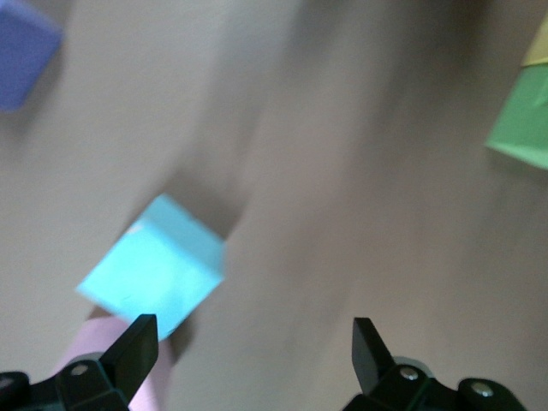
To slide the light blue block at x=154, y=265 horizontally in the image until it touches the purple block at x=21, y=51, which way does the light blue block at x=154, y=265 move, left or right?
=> Left
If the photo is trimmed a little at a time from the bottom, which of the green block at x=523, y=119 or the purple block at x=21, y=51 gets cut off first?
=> The green block
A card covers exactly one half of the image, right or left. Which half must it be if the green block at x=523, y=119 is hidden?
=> Right
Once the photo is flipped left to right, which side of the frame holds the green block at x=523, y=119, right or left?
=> Left
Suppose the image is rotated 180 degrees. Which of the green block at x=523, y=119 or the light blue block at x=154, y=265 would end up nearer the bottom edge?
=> The green block
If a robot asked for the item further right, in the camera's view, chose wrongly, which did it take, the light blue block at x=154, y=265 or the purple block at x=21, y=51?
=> The purple block
